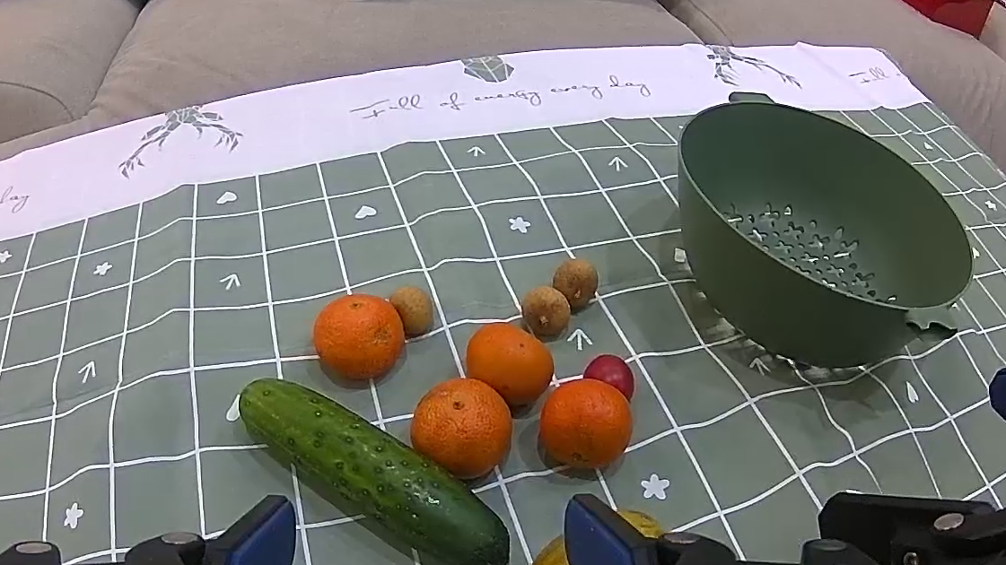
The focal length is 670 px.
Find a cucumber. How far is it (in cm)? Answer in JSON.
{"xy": [368, 468], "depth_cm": 27.6}
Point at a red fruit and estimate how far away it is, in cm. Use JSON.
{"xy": [612, 370], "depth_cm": 32.4}
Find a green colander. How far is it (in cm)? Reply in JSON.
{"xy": [821, 245], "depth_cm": 41.5}
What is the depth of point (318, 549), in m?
0.29
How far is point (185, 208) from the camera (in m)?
0.46
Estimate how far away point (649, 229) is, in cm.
42.5
